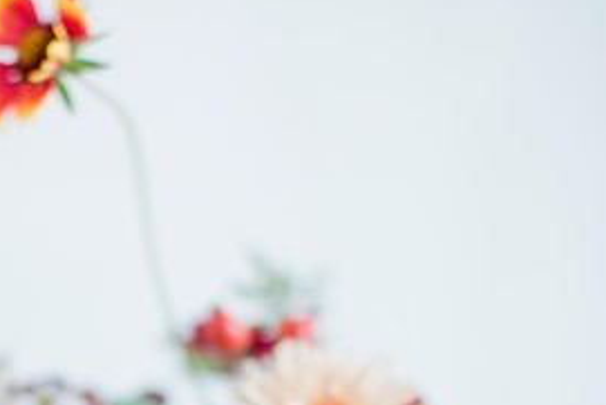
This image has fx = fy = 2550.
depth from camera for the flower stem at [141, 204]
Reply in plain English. In camera coordinates, the flower stem at [141, 204] has a depth of 1.327 m.
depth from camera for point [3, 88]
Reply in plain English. In camera coordinates, point [3, 88] has a depth of 1.158 m.
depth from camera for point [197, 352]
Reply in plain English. In camera coordinates, point [197, 352] has a depth of 1.302 m.
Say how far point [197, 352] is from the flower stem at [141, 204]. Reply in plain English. The actual distance between point [197, 352] and the flower stem at [141, 204] is close to 0.087 m.
